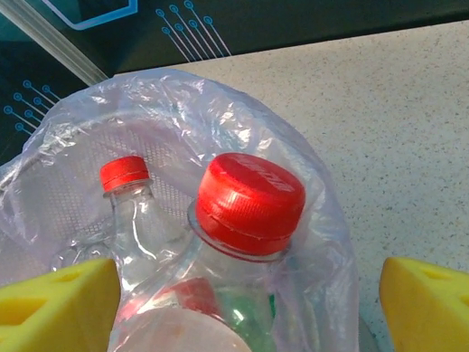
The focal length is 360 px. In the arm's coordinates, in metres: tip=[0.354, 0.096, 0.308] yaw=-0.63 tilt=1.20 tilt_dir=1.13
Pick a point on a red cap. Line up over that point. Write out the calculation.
Red cap: pixel (249, 195)
Spot straight below the gripper: (249, 277)
Error right in the picture ≈ 0.007 m
Error up in the picture ≈ 0.016 m
Picture right, in the arm's axes = (cos(yaw), sin(yaw)) = (cos(-0.63), sin(-0.63)) = (0.808, -0.589)
Picture up, in the arm's axes = (-sin(yaw), cos(yaw)) = (0.589, 0.808)
Move = error right × picture right + error up × picture up = 0.007 × (0.808, -0.589) + 0.016 × (0.589, 0.808) = (0.015, 0.009) m
Target = tip + move = (0.354, 0.096) + (0.015, 0.009) = (0.369, 0.105) m
Distance to move = √(0.015² + 0.009²) = 0.017 m
Lined up before the move (within 0.02 m)? 0.017 < 0.02, so yes
